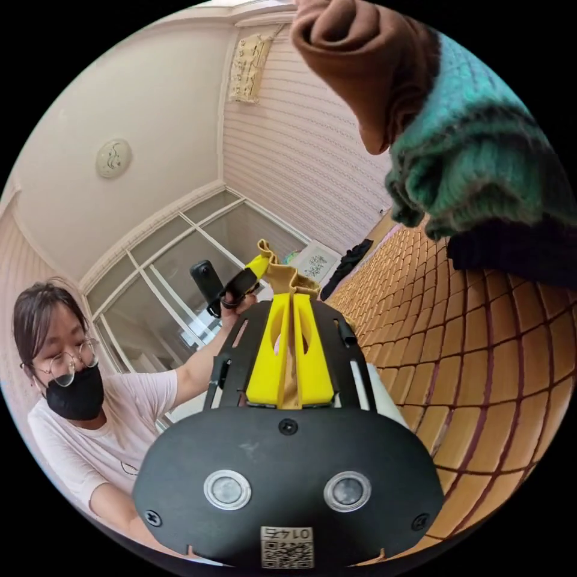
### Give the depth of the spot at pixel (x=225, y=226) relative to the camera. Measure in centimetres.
It's roughly 219.7 cm from the lens.

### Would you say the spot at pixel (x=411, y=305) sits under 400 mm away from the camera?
Yes

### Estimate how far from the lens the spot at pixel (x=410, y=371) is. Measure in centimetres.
Close to 14.7 cm.

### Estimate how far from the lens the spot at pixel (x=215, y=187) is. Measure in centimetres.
Estimated at 228.3 cm.

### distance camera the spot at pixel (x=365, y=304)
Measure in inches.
The spot at pixel (x=365, y=304) sits about 17.6 in away.

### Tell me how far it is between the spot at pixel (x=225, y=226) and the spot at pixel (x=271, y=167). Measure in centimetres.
Around 101.7 cm, point to point.

